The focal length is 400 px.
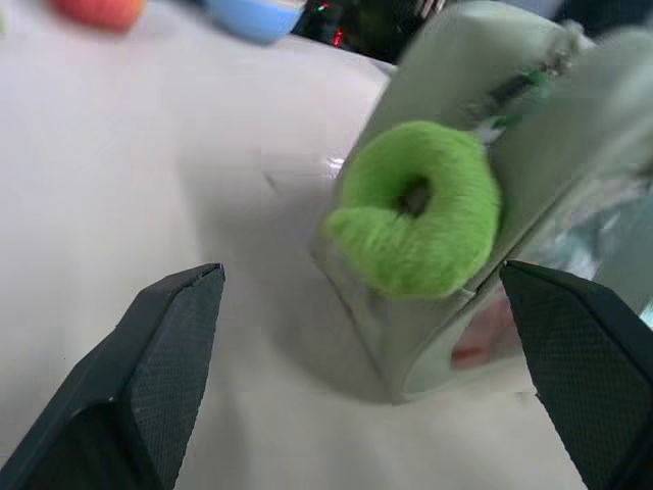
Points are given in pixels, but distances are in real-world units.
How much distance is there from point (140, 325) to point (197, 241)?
0.500ft

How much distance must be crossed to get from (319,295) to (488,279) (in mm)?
104

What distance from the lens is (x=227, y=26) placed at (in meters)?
0.517

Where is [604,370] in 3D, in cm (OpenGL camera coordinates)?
(4.6, -2.1, -6.6)

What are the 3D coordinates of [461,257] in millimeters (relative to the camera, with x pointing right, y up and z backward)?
(38, -3, -115)

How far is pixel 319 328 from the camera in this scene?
0.660ft

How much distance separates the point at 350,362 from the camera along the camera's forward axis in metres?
0.191

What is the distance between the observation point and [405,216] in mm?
130

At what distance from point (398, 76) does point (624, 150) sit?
8.7 cm

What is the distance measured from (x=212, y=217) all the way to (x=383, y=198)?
0.125 metres

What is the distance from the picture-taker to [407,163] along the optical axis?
0.455 feet

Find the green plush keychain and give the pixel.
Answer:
(418, 209)

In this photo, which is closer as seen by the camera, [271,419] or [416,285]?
[416,285]

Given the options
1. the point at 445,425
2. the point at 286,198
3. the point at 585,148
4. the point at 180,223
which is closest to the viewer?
the point at 585,148

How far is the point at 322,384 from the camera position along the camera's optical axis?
6.94 inches

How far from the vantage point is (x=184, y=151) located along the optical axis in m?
0.275

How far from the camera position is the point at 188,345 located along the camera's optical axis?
0.078 m

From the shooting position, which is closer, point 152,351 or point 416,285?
point 152,351
